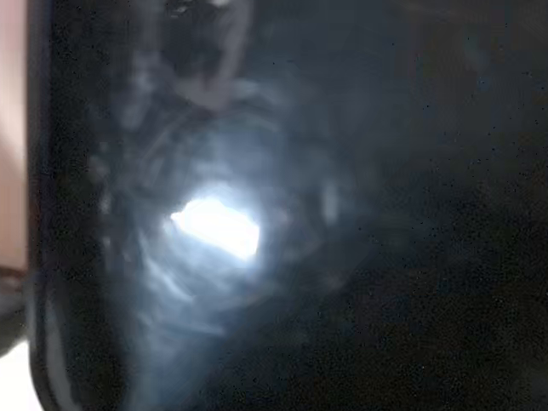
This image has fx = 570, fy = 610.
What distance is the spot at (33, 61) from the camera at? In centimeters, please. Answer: That's 6.4 centimeters.
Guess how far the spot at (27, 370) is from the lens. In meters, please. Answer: Maybe 0.090 meters.
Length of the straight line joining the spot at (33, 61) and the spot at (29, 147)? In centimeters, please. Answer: The distance is about 1.2 centimeters.
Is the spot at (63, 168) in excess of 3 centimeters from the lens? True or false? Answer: true
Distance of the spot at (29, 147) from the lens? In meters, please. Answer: It's 0.070 meters away.
